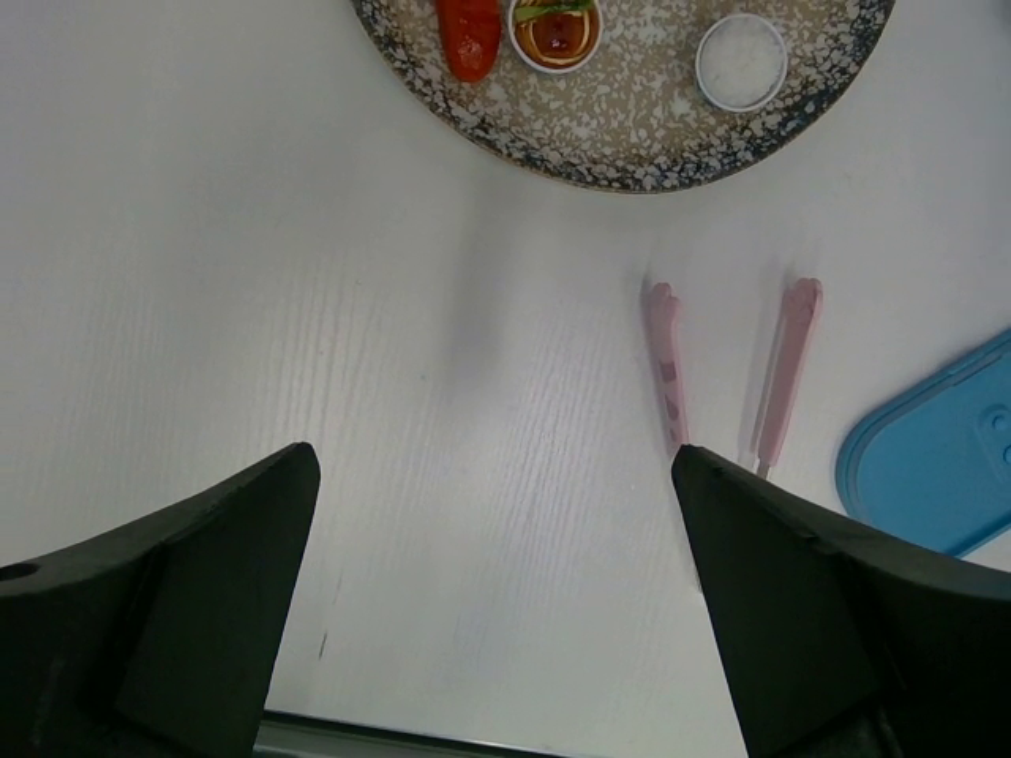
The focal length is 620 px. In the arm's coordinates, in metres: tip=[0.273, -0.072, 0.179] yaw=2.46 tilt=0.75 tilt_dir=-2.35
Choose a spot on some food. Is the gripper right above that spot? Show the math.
Food: pixel (471, 35)
Spot straight below the gripper: (471, 383)
Error right in the image ≈ -0.003 m
Error up in the image ≈ 0.157 m
Image right, in the arm's axes = (cos(yaw), sin(yaw)) = (cos(2.46), sin(2.46)) = (-0.777, 0.630)
Image up, in the arm's axes = (-sin(yaw), cos(yaw)) = (-0.630, -0.777)
Move = error right · image right + error up · image up = -0.003 · (-0.777, 0.630) + 0.157 · (-0.630, -0.777) = (-0.097, -0.124) m
Target = tip + move = (0.273, -0.072) + (-0.097, -0.124) = (0.176, -0.196) m
Distance to move = √((-0.097)² + (-0.124)²) = 0.157 m
Lined up (within 0.02 m)? 0.157 ≥ 0.02, so no
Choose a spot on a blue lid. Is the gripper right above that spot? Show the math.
Blue lid: pixel (924, 465)
Spot straight below the gripper: (471, 383)
Error right in the image ≈ 0.253 m
Error up in the image ≈ -0.043 m
Image right, in the arm's axes = (cos(yaw), sin(yaw)) = (cos(2.46), sin(2.46)) = (-0.777, 0.630)
Image up, in the arm's axes = (-sin(yaw), cos(yaw)) = (-0.630, -0.777)
Move = error right · image right + error up · image up = 0.253 · (-0.777, 0.630) + (-0.043) · (-0.630, -0.777) = (-0.169, 0.193) m
Target = tip + move = (0.273, -0.072) + (-0.169, 0.193) = (0.104, 0.121) m
Distance to move = √((-0.169)² + 0.193²) = 0.257 m
Lined up (within 0.02 m)? 0.257 ≥ 0.02, so no
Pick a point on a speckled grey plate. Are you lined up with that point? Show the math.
Speckled grey plate: pixel (626, 125)
Spot straight below the gripper: (471, 383)
Error right in the image ≈ 0.074 m
Error up in the image ≈ 0.130 m
Image right, in the arm's axes = (cos(yaw), sin(yaw)) = (cos(2.46), sin(2.46)) = (-0.777, 0.630)
Image up, in the arm's axes = (-sin(yaw), cos(yaw)) = (-0.630, -0.777)
Move = error right · image right + error up · image up = 0.074 · (-0.777, 0.630) + 0.130 · (-0.630, -0.777) = (-0.139, -0.054) m
Target = tip + move = (0.273, -0.072) + (-0.139, -0.054) = (0.134, -0.126) m
Distance to move = √((-0.139)² + (-0.054)²) = 0.149 m
Lined up (within 0.02 m)? 0.149 ≥ 0.02, so no
